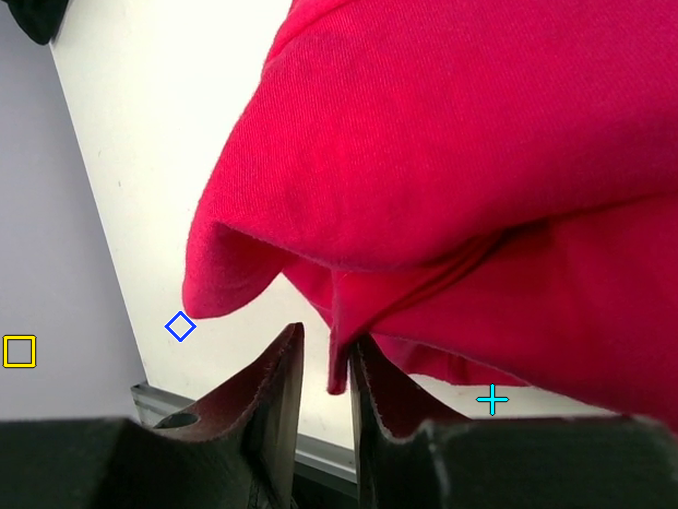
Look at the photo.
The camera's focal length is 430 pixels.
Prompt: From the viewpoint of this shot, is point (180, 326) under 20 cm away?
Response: nope

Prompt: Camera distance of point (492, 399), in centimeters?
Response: 20.5

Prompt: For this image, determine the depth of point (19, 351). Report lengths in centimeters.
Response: 45.7

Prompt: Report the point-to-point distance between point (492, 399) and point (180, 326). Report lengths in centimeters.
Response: 31.7

